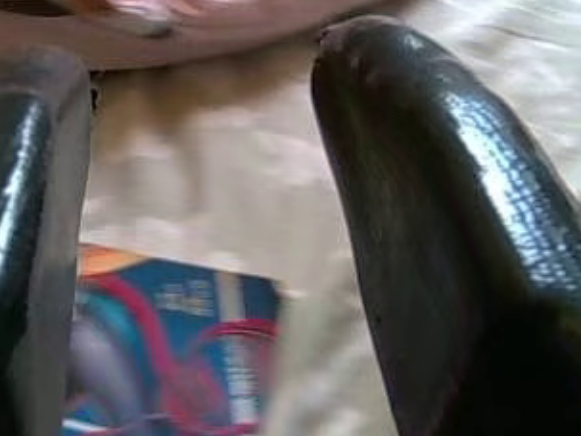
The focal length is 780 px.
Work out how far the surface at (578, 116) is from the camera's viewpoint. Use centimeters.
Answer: 43.0
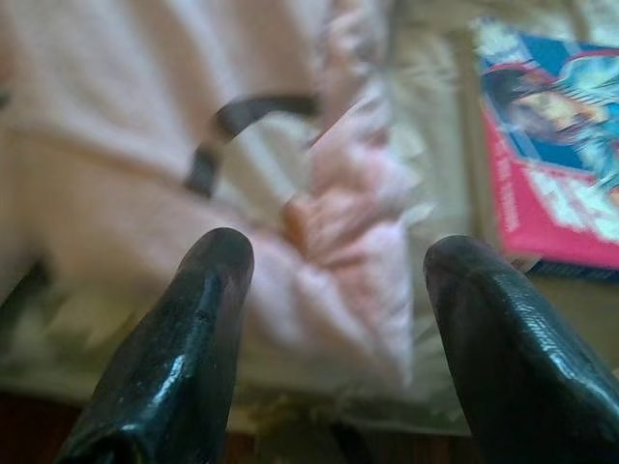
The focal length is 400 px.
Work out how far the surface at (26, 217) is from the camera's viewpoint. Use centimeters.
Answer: 13.9
